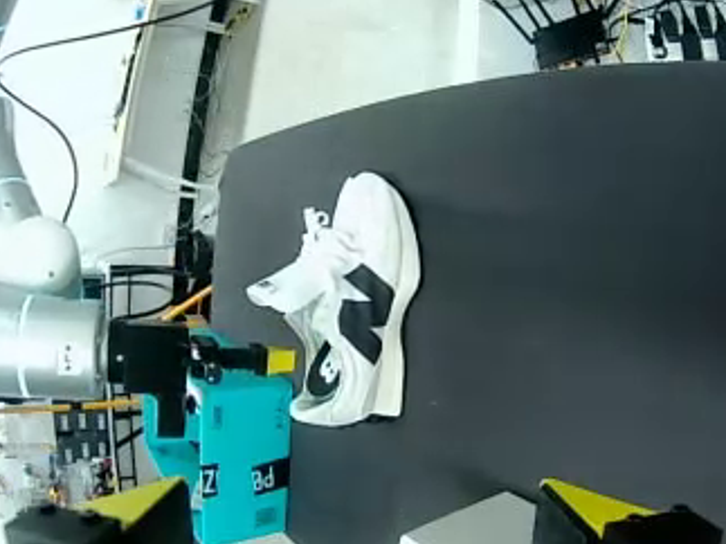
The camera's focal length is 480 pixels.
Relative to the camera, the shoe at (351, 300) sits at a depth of 49.5 cm.
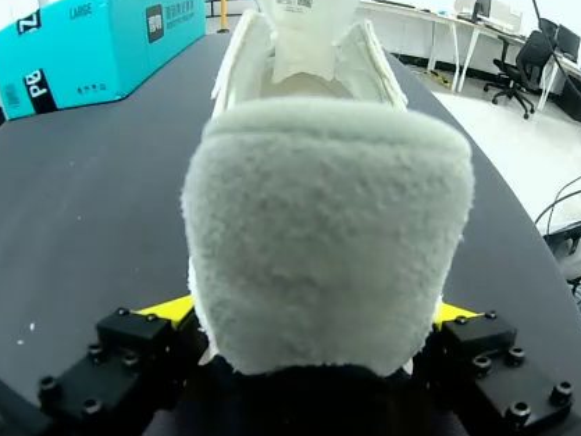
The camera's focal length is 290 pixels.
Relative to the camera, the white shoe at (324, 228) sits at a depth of 5.2 cm.
